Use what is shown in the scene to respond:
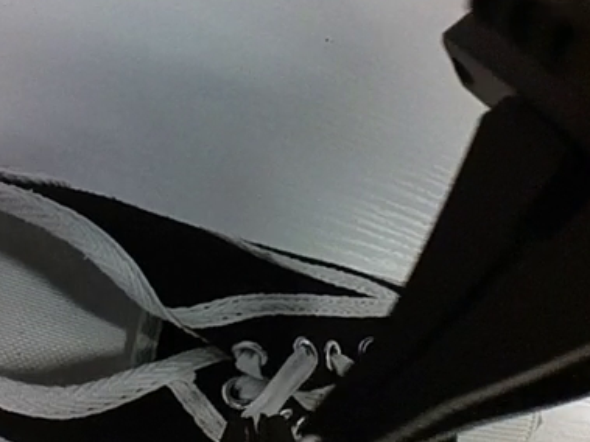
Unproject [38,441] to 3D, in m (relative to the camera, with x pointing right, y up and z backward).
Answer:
(-0.060, -0.055, -0.111)

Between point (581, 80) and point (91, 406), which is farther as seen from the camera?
point (91, 406)

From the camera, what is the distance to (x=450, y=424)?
0.345ft

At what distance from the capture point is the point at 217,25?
0.710ft

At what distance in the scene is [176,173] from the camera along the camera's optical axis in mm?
196

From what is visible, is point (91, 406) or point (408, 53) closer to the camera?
point (91, 406)

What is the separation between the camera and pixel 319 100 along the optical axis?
226mm

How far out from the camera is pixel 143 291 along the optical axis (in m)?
0.114

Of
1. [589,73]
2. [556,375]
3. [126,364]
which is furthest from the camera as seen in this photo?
[126,364]

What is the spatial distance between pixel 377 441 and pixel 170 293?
0.055m

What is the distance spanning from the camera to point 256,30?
0.223 meters

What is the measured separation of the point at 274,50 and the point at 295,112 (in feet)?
0.100

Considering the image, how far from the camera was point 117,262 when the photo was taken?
0.112m

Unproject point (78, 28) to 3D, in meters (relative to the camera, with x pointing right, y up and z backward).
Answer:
(-0.088, 0.077, -0.194)

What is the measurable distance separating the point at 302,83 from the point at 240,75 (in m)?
0.028

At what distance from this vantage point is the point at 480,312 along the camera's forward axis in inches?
3.29

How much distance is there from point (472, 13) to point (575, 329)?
67mm
